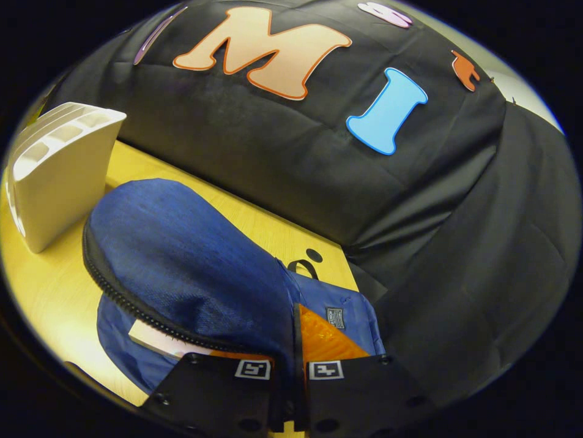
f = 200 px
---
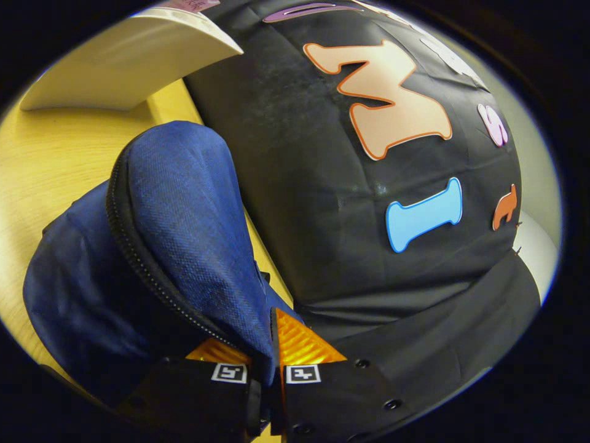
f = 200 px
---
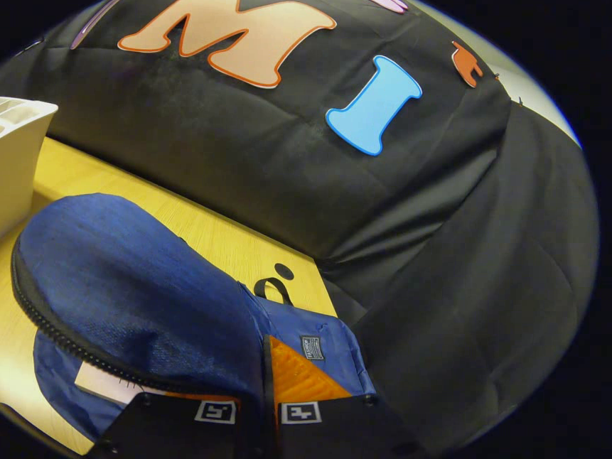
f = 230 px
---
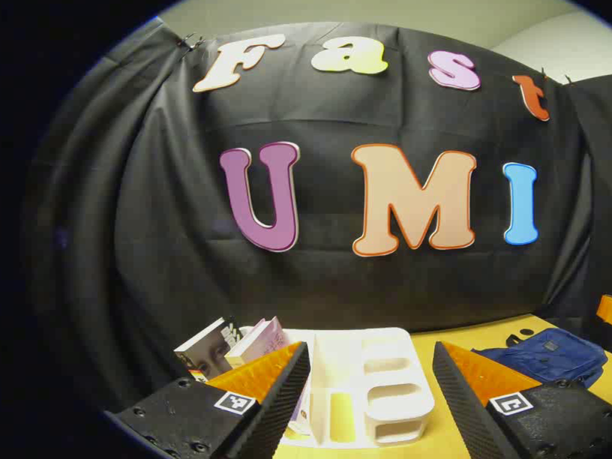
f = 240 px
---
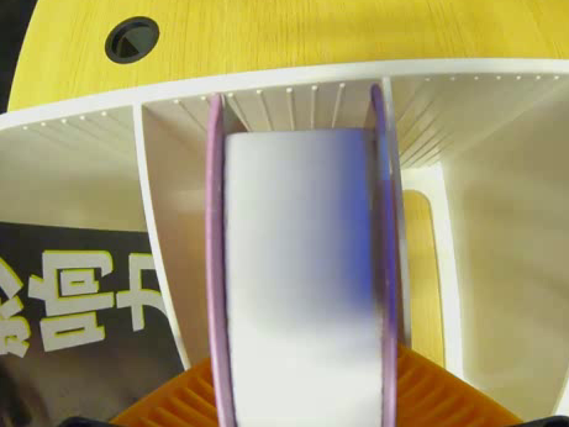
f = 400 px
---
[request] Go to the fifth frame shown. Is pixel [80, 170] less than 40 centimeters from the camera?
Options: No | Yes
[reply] Yes
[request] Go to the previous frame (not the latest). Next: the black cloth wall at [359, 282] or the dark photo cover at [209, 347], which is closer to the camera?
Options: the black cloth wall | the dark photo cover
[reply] the dark photo cover
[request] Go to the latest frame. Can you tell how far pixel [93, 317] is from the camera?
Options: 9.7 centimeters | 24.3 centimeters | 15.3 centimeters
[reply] 15.3 centimeters
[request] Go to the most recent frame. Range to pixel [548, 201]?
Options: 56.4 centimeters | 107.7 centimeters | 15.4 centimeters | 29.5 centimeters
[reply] 15.4 centimeters
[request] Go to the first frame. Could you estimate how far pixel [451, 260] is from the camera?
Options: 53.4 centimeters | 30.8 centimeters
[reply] 53.4 centimeters
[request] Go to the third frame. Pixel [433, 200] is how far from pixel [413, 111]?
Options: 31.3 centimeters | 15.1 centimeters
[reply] 31.3 centimeters
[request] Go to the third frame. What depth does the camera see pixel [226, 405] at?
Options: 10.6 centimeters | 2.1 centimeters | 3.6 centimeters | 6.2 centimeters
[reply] 6.2 centimeters
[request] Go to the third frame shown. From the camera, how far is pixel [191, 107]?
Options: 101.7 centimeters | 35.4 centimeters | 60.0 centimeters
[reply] 35.4 centimeters
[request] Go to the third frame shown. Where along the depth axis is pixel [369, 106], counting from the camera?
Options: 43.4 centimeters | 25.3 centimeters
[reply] 43.4 centimeters
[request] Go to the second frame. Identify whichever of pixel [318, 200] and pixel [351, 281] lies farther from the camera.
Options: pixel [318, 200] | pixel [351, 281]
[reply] pixel [351, 281]
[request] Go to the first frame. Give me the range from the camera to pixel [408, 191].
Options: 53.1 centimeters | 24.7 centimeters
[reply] 53.1 centimeters
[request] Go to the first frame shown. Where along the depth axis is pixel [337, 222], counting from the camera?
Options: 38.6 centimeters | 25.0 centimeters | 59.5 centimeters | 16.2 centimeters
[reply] 59.5 centimeters
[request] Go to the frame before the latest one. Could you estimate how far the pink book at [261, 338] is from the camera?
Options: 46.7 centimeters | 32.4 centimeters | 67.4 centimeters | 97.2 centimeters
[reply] 32.4 centimeters
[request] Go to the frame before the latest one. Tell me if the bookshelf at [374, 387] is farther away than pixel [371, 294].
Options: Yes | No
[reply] No
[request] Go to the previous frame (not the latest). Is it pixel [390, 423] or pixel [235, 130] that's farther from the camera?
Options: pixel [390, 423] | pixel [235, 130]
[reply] pixel [235, 130]
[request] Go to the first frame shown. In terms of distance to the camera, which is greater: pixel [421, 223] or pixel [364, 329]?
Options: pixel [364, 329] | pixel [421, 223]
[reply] pixel [421, 223]
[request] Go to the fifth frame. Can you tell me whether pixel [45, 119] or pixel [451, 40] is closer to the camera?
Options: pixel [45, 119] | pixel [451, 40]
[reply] pixel [45, 119]
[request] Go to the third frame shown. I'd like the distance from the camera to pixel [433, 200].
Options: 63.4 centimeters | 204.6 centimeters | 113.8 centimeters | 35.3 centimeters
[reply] 63.4 centimeters
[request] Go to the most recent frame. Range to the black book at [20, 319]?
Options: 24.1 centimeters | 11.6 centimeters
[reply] 11.6 centimeters
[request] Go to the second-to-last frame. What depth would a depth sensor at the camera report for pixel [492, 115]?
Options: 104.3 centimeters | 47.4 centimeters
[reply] 47.4 centimeters
